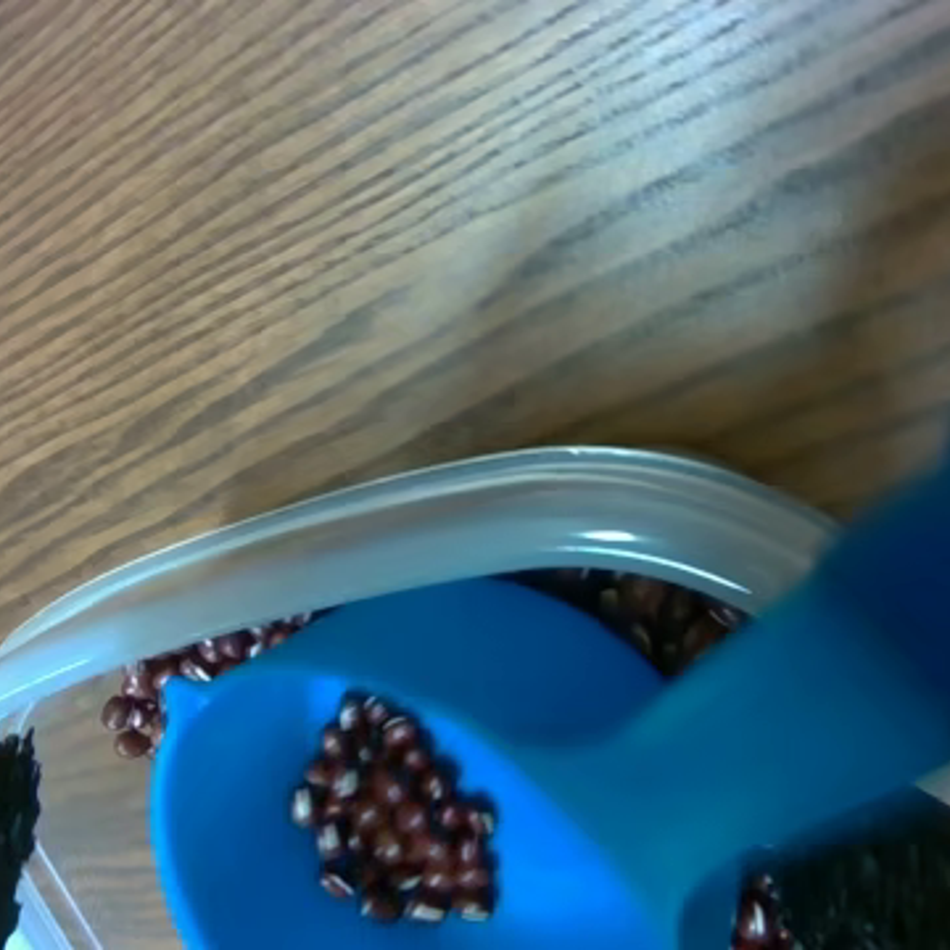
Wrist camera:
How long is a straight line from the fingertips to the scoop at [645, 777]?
About 2.5 cm.
